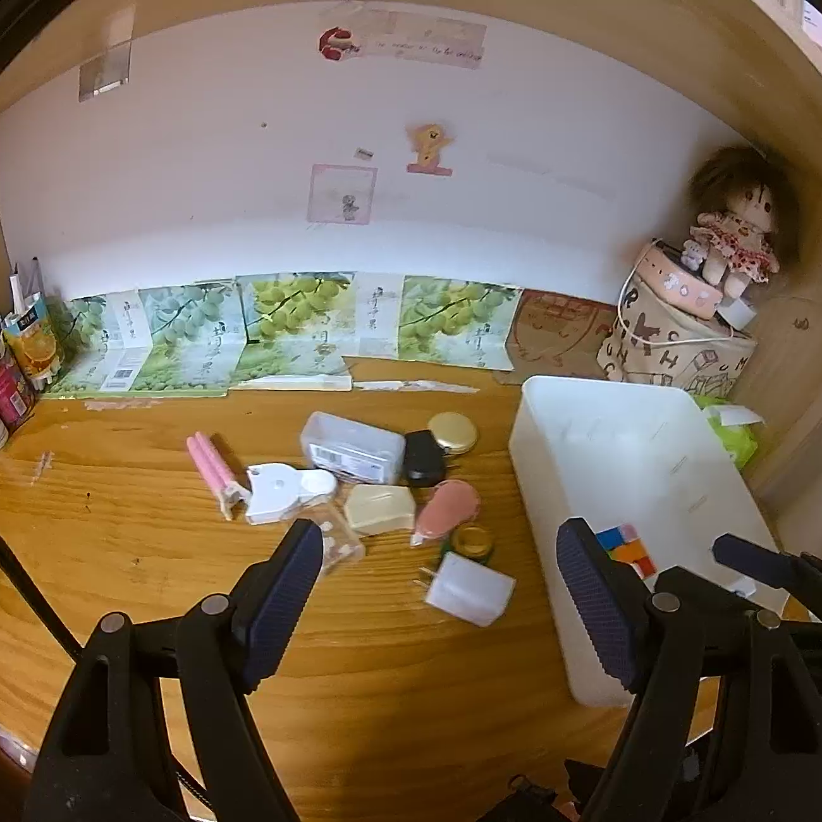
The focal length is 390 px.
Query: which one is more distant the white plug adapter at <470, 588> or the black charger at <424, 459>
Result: The black charger.
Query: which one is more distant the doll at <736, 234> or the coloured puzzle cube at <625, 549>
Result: The doll.
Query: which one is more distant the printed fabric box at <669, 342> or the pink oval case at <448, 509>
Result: The printed fabric box.
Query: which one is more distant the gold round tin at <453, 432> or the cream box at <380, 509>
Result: The gold round tin.
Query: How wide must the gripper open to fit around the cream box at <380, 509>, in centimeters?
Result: 4.2 cm.
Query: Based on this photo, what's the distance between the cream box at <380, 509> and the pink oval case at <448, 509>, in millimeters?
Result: 61 mm.
